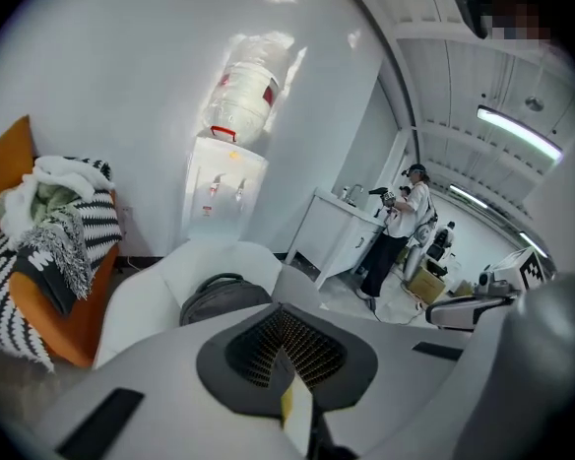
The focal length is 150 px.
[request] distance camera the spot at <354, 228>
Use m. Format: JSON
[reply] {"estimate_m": 1.085}
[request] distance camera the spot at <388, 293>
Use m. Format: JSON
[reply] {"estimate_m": 1.827}
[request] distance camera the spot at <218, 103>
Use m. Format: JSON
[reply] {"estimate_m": 0.423}
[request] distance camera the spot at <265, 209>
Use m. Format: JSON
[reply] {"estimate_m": 1.104}
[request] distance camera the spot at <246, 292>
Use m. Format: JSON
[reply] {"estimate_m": 0.421}
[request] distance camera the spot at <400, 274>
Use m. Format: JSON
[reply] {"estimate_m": 2.817}
